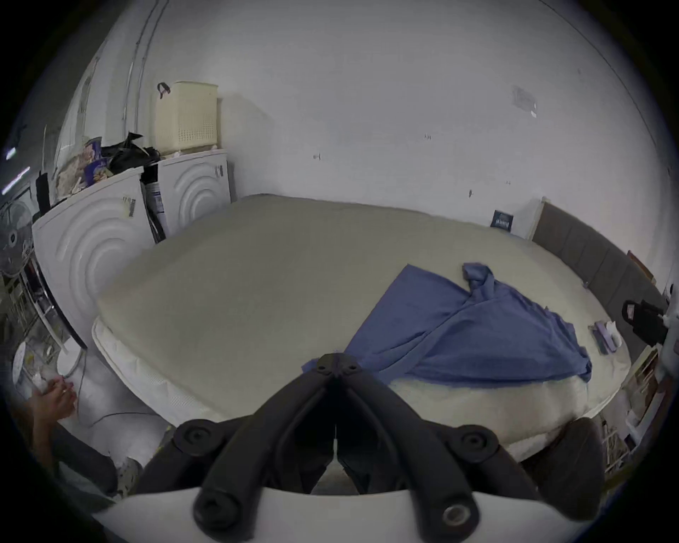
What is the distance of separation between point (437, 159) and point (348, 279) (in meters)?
0.988

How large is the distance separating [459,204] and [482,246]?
0.457 metres

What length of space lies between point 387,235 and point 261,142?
104.1 centimetres

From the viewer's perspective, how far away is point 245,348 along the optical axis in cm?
29.9

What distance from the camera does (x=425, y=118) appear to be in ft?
2.773

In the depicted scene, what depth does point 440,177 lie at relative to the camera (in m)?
1.012

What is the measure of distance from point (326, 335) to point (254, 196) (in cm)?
116.5

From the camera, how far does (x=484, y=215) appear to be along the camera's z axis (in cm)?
106.0

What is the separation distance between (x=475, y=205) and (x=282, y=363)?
1344mm

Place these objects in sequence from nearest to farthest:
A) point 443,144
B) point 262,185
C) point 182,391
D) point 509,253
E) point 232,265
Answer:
point 182,391, point 232,265, point 509,253, point 443,144, point 262,185

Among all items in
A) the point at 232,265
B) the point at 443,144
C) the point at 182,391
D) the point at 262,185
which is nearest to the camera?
the point at 182,391

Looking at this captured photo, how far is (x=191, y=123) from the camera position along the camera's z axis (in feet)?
2.436

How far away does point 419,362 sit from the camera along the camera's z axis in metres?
0.281

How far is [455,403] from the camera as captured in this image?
232mm

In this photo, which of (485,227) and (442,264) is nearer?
(442,264)

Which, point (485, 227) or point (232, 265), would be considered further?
point (485, 227)

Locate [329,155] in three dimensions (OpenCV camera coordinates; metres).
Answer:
(-0.065, -0.694, 1.064)

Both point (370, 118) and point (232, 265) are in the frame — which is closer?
point (232, 265)

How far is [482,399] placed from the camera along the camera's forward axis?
9.00 inches

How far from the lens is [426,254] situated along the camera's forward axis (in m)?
0.630

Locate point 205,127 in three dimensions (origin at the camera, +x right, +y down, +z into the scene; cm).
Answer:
(-85.0, -91.4, 85.6)

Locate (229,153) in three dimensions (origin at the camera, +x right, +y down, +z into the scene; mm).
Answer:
(-783, -843, 1125)

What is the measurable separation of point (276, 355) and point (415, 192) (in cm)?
114.5
